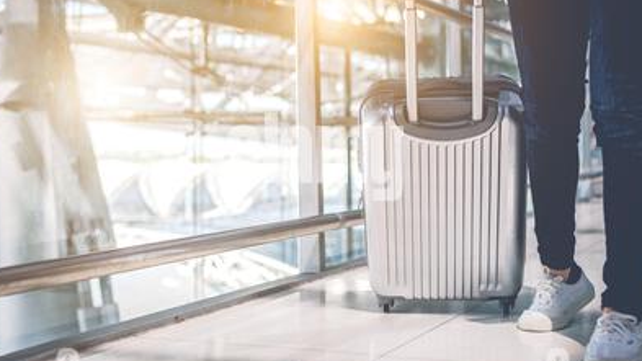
- If I'm looking through this camera, how far away is the silver hardshell suitcase?
- Maybe 3.09 m.
- What's the camera's distance to the suitcase telescoping handle at (414,40)?
- About 3.16 m from the camera.
- Camera-to-white sneaker at (556,303) range?
- Maybe 2.99 m.
- Need depth of the point at (626,219) from the camera.
- It's roughly 2.80 m from the lens.
- Length of the straight line joining the suitcase telescoping handle at (414,40) and the silver hardshell suitcase at (445,178)?
- I get 0.34 m.
- Determine whether the point at (495,136) is located at a distance greater than 1 m from the camera.
- yes
- How far is the point at (495,136) located from the white sneaker at (556,303)?
- Straight line: 0.40 m.
- Estimate depth: the point at (432,201).
- 3.11 m or so.
